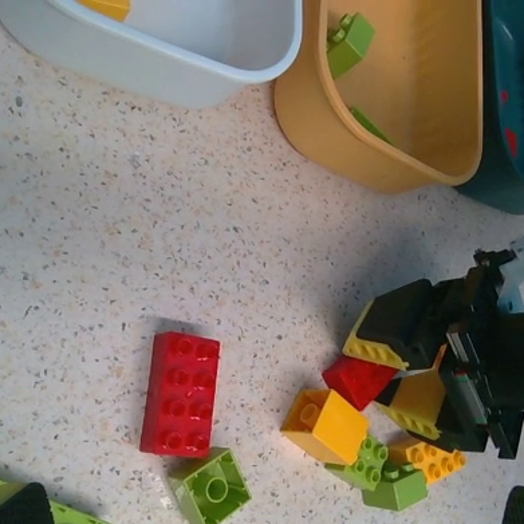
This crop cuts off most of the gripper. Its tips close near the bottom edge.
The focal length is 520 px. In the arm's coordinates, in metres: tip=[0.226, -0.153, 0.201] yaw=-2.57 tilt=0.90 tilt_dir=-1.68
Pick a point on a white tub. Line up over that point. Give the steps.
White tub: at (181, 52)
Spot straight below the gripper: (27, 451)
Error right in the image ≈ 0.037 m
Error up in the image ≈ 0.183 m
Image right, in the arm's axes = (cos(yaw), sin(yaw)) = (cos(-2.57), sin(-2.57)) = (-0.841, -0.541)
Image up, in the arm's axes = (-sin(yaw), cos(yaw)) = (0.541, -0.841)
Move = error right × image right + error up × image up = 0.037 × (-0.841, -0.541) + 0.183 × (0.541, -0.841) = (0.068, -0.174) m
Goal = tip + move = (0.226, -0.153) + (0.068, -0.174) = (0.294, -0.327) m
Distance to move = √(0.068² + (-0.174)²) = 0.187 m
Already lined up (within 0.02 m)? 0.187 ≥ 0.02, so no
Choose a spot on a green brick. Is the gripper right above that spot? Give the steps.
Green brick: at (208, 488)
Spot straight below the gripper: (27, 451)
Error right in the image ≈ 0.089 m
Error up in the image ≈ -0.021 m
Image right, in the arm's axes = (cos(yaw), sin(yaw)) = (cos(-2.57), sin(-2.57)) = (-0.841, -0.541)
Image up, in the arm's axes = (-sin(yaw), cos(yaw)) = (0.541, -0.841)
Move = error right × image right + error up × image up = 0.089 × (-0.841, -0.541) + (-0.021) × (0.541, -0.841) = (-0.086, -0.030) m
Goal = tip + move = (0.226, -0.153) + (-0.086, -0.030) = (0.140, -0.183) m
Distance to move = √((-0.086)² + (-0.030)²) = 0.091 m
Lined up (within 0.02 m)? 0.091 ≥ 0.02, so no
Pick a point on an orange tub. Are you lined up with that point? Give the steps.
Orange tub: at (417, 83)
Spot straight below the gripper: (27, 451)
Error right in the image ≈ 0.282 m
Error up in the image ≈ 0.298 m
Image right, in the arm's axes = (cos(yaw), sin(yaw)) = (cos(-2.57), sin(-2.57)) = (-0.841, -0.541)
Image up, in the arm's axes = (-sin(yaw), cos(yaw)) = (0.541, -0.841)
Move = error right × image right + error up × image up = 0.282 × (-0.841, -0.541) + 0.298 × (0.541, -0.841) = (-0.076, -0.403) m
Goal = tip + move = (0.226, -0.153) + (-0.076, -0.403) = (0.150, -0.556) m
Distance to move = √((-0.076)² + (-0.403)²) = 0.410 m
Lined up (within 0.02 m)? 0.410 ≥ 0.02, so no
